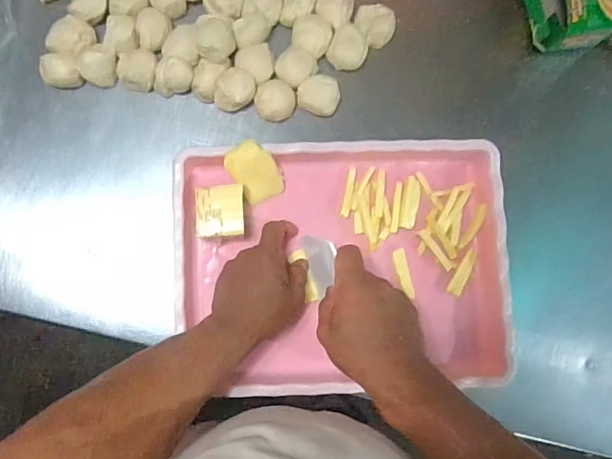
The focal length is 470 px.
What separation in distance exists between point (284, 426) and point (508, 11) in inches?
22.19

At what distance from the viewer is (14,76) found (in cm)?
52.6

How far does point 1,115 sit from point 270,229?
0.34m

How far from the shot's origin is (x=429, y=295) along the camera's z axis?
566mm

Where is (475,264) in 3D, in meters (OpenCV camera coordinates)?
(0.195, 0.042, 0.568)

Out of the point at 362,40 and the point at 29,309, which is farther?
the point at 362,40

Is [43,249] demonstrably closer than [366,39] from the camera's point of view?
Yes

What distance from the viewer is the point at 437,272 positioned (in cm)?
56.4

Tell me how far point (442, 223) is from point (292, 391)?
26.0cm

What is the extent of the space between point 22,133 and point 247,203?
0.28 meters

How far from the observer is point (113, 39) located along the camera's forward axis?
0.52m

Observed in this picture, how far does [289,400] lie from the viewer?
1.645ft

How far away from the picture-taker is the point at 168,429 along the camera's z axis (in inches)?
13.51

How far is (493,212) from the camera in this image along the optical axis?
22.19 inches

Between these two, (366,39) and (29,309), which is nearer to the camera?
(29,309)

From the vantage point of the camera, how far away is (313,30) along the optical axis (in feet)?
1.85

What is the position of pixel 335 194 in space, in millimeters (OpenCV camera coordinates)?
(33, -42, 567)

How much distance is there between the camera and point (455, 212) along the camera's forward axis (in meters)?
0.57

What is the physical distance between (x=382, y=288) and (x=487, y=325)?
0.20 meters

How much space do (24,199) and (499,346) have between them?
56.9 cm

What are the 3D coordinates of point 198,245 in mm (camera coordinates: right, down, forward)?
(-127, 19, 537)
